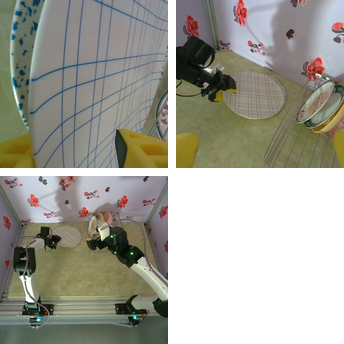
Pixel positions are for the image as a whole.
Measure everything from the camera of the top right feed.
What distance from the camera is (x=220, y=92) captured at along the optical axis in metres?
0.48

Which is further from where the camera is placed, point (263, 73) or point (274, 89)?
point (263, 73)

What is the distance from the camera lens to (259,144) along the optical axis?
1.455 ft

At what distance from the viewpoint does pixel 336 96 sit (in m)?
0.43

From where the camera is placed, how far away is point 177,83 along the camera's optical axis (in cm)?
61.9

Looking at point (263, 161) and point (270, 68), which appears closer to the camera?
point (263, 161)

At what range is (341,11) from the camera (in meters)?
0.41

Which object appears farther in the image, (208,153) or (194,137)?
(208,153)

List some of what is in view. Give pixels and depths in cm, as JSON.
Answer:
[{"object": "dish rack", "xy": [290, 140], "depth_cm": 45.9}, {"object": "grid plate", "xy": [255, 94], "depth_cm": 57.3}, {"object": "sunburst plate", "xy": [314, 103], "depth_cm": 47.3}]

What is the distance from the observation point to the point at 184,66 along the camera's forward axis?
0.35 metres

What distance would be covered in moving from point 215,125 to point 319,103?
362 millimetres

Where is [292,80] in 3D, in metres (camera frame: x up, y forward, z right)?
(0.015, 0.666, 0.162)

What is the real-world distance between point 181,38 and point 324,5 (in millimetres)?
659

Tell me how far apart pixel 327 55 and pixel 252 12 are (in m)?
0.36

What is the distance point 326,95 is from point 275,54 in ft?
1.04

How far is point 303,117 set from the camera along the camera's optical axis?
46.3cm

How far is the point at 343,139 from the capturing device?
0.267ft

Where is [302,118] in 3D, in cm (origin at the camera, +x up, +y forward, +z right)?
(-11.8, 46.6, 14.7)
